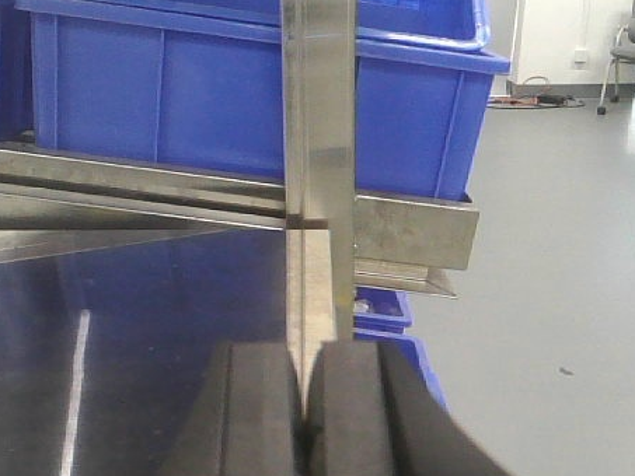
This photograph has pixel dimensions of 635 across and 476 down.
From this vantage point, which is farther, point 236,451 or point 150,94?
point 150,94

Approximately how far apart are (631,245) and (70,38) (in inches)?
99.03

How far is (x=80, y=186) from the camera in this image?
682 millimetres

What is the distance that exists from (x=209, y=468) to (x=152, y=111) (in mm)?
639

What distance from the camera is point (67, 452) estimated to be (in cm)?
35.5

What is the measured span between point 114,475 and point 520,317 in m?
1.99

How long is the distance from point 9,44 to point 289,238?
13.84 inches

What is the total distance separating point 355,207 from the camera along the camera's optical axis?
65.4 cm

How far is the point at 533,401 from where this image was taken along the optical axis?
1.78 metres

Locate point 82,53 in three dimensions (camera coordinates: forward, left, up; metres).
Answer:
(0.663, 0.228, 0.179)

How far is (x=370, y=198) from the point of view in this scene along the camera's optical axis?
69.3cm

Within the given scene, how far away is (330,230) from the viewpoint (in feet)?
2.17

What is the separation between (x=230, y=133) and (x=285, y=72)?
11.7 centimetres

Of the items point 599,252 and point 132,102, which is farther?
point 599,252

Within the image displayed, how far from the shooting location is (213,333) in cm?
46.4

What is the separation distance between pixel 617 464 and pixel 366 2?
1194 millimetres

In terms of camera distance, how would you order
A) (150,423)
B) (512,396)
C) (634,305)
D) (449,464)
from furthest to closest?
1. (634,305)
2. (512,396)
3. (150,423)
4. (449,464)

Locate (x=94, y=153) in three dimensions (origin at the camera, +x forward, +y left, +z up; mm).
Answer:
(701, 227, 87)

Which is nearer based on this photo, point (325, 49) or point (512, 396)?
point (325, 49)

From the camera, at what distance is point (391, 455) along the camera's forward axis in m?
0.09

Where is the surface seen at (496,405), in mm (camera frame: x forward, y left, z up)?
(1767, -446, -416)

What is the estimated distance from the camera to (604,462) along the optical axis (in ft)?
5.21

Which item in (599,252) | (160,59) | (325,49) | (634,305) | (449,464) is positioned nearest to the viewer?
(449,464)
